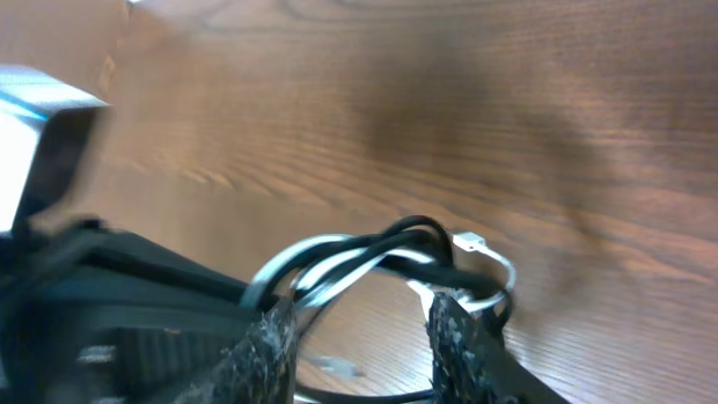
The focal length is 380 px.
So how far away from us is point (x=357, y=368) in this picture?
0.331 meters
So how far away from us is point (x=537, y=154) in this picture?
0.277 meters
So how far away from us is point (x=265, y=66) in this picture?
0.481 meters
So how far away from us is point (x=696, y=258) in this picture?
0.219 meters
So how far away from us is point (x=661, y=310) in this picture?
0.223 meters
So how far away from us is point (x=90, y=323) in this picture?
0.114 meters
